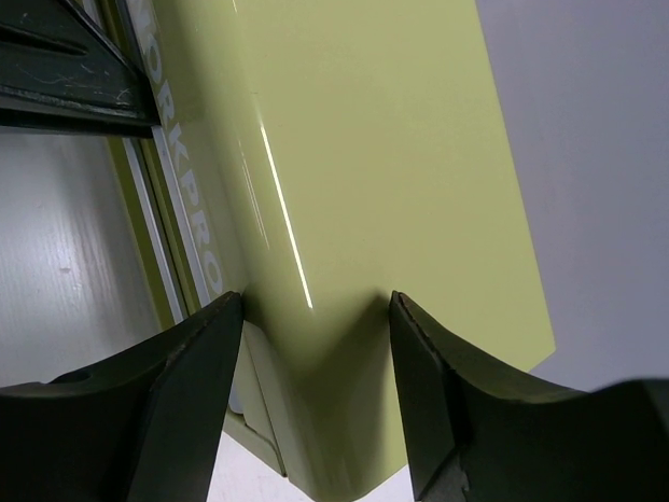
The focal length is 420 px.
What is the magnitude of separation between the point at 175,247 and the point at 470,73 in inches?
6.77

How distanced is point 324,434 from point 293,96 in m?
0.111

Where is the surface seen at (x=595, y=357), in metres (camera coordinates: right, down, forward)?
(0.244, 0.099, 0.390)

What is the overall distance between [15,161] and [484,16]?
40.3cm

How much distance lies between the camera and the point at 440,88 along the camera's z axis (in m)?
0.174

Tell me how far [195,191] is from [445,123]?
0.103 metres

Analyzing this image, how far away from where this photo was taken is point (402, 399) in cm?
12.4

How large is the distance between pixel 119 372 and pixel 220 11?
0.359ft

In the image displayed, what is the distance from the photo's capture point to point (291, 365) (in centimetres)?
13.5

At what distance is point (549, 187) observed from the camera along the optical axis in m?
0.387

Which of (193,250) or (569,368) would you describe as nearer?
(193,250)

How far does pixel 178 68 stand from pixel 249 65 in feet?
0.097

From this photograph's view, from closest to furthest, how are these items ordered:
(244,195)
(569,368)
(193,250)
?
(244,195) < (193,250) < (569,368)

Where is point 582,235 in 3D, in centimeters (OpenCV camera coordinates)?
(22.6, -1.4, 38.2)

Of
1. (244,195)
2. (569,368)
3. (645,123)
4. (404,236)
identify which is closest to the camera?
(244,195)

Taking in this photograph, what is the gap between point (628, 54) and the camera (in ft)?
1.185

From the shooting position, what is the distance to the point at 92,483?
0.062m

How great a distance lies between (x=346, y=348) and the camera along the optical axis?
0.140m

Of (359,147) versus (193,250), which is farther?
(193,250)

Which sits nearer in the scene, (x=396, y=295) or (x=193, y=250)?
(x=396, y=295)

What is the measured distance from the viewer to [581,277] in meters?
0.386

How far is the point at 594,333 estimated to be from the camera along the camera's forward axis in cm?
38.8

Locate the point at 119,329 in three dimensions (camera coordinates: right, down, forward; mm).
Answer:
(-147, 53, 285)
